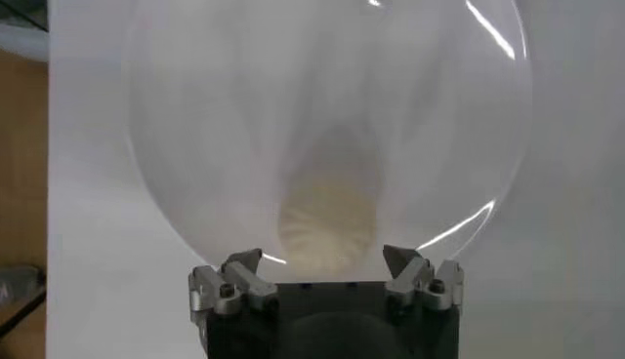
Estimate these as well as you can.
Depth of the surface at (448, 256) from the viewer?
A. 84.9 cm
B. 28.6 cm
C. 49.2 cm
B.
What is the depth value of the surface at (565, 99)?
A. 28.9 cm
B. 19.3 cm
A.
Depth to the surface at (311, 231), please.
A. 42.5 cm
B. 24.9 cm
B.
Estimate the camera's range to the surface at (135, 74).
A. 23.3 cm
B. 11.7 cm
A.
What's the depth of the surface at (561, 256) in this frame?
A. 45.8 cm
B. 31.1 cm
B.
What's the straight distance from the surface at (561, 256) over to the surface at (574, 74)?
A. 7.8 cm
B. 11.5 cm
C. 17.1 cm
C.
